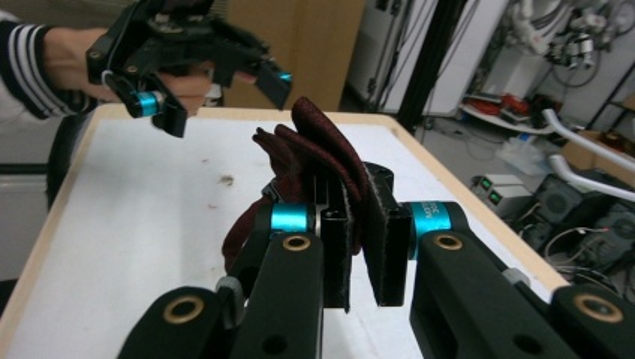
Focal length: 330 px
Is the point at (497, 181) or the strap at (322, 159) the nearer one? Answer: the strap at (322, 159)
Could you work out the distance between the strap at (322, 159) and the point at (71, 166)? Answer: 422mm
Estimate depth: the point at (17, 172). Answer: 1328mm
